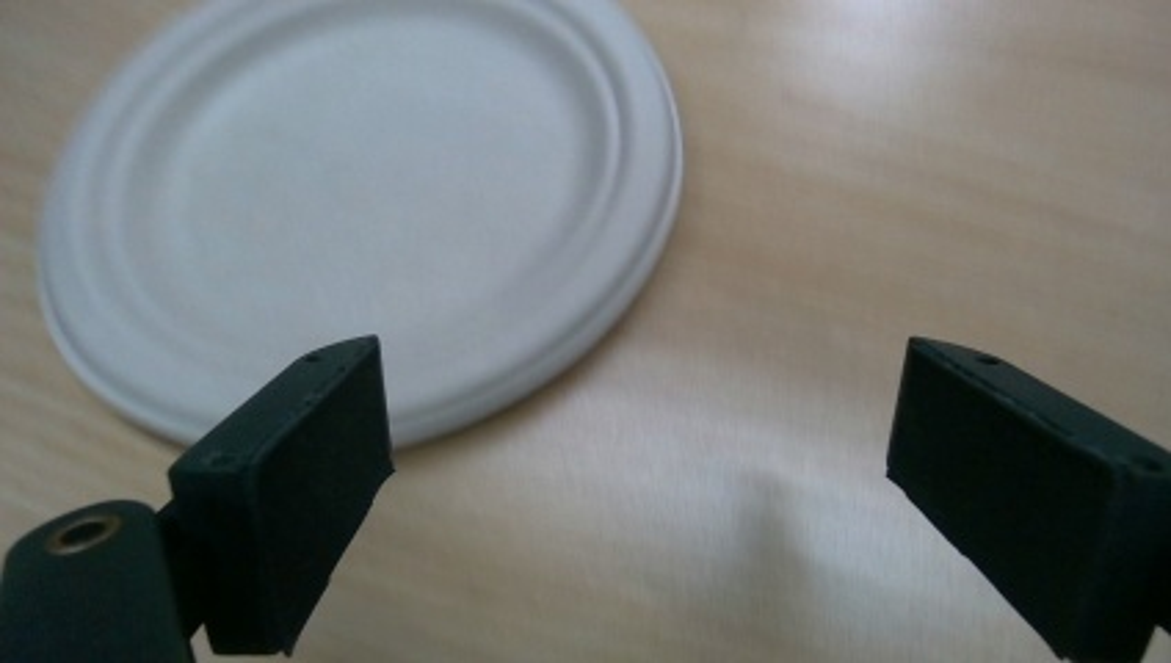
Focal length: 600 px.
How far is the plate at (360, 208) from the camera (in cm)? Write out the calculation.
Physical span ≈ 18.2 cm
Edges: (42, 223), (672, 223)
Apparent span = 672 − 42 = 630 px
Depth = focal length × physical span ÷ apparent span = 600 × 18.2 ÷ 630 = 17.3 cm
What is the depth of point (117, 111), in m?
0.190
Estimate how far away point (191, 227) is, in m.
0.171
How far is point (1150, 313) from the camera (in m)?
0.150
